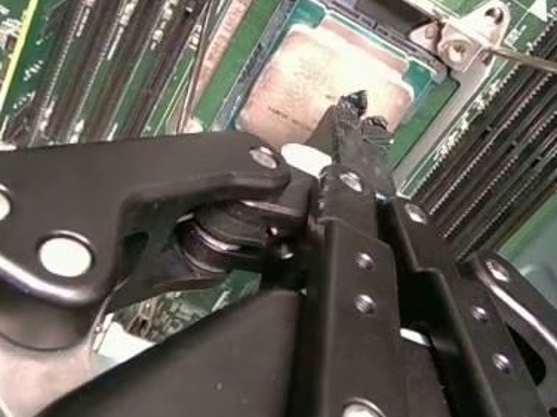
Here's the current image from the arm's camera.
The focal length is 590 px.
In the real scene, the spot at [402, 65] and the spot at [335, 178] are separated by 2.2 inches, point to point.
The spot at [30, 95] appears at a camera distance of 6.7 inches.
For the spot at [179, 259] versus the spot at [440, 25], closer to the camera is the spot at [179, 259].
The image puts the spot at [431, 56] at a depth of 6.5 inches.
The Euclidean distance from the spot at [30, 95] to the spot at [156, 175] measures 3.9 inches.
